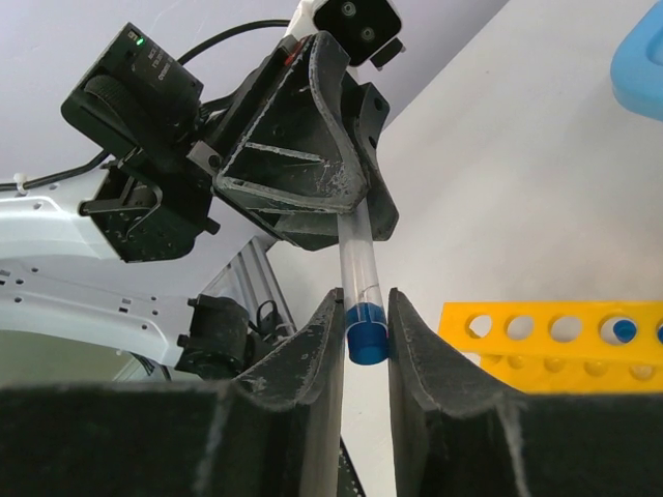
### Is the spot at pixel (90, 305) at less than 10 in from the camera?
no

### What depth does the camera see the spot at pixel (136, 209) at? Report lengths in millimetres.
approximately 317 mm

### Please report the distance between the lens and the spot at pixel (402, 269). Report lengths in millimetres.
approximately 541 mm

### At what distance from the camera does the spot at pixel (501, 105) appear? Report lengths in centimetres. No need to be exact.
approximately 57 cm

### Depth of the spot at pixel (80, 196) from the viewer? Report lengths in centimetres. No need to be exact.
approximately 34 cm

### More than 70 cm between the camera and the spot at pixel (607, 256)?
no

